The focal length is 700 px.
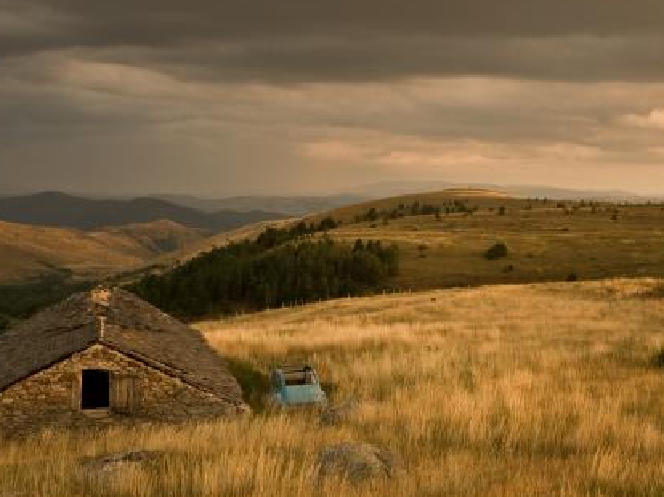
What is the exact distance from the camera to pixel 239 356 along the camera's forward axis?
29089 mm

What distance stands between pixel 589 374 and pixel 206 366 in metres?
11.5

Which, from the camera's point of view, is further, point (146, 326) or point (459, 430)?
point (146, 326)

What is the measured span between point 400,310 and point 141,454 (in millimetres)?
35273

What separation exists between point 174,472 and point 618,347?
61.5ft

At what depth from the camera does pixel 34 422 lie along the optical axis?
1942 centimetres

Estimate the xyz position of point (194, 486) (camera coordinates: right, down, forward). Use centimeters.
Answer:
(-182, 316, 946)

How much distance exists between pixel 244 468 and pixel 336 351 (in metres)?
19.3

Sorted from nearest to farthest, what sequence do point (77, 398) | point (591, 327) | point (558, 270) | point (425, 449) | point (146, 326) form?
1. point (425, 449)
2. point (77, 398)
3. point (146, 326)
4. point (591, 327)
5. point (558, 270)

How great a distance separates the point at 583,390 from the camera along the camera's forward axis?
1684 cm

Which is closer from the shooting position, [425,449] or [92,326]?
[425,449]

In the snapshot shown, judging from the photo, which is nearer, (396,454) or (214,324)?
(396,454)

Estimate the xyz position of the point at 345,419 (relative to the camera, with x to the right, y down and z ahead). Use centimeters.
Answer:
(29, 366, 1530)

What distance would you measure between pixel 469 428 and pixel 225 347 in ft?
64.8

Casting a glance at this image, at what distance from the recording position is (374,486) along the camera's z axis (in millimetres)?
8989

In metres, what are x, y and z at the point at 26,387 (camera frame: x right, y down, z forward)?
(-8.42, 3.82, 19.39)

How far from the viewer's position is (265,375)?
2602cm

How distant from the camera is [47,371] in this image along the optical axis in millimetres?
19688

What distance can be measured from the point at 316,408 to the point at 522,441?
24.0 feet

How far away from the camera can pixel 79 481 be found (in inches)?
398

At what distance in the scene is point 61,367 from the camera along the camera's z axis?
19.8 meters

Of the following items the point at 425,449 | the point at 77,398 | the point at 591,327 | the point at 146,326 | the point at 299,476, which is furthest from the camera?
the point at 591,327

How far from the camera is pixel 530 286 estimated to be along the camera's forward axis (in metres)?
54.7
